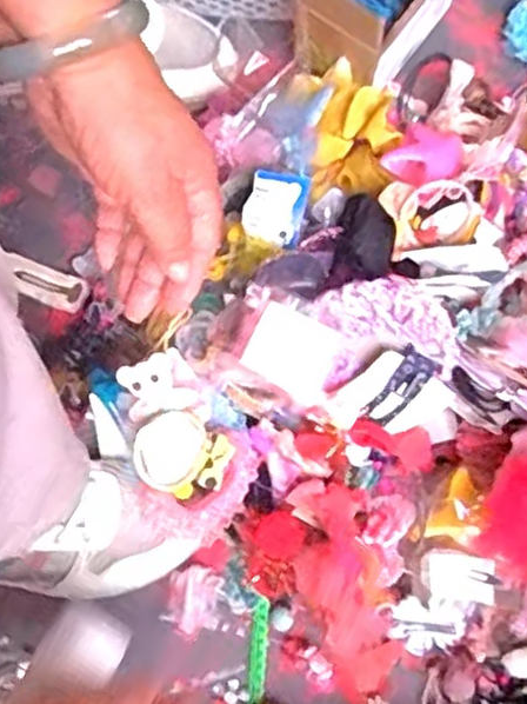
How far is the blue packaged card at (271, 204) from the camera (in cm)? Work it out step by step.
Edge pixels: (284, 172), (265, 241)
True span: about 4.6 cm
Span in the image = sqrt((284 - 265)^2 + (241 - 172)^2) = 72 px
Focal length: about 800 px
Distance from the camera = focal length * true span / span in the image = 800 * 4.6 / 72 = 51.1 cm
